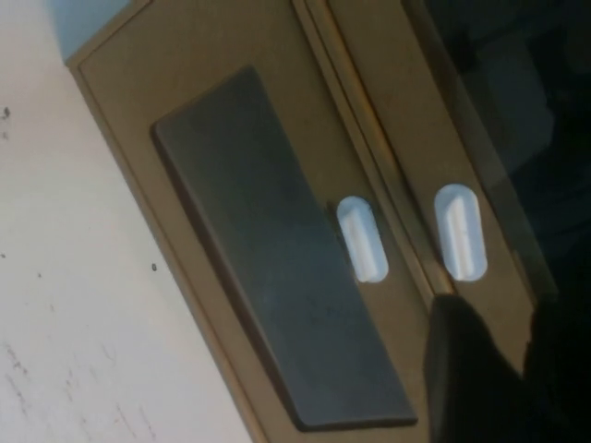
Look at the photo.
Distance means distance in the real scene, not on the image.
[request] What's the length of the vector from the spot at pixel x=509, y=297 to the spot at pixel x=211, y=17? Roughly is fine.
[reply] 0.17m
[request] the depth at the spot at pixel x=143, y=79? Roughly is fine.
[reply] 0.28m
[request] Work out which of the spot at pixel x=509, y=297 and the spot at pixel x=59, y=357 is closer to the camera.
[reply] the spot at pixel x=509, y=297
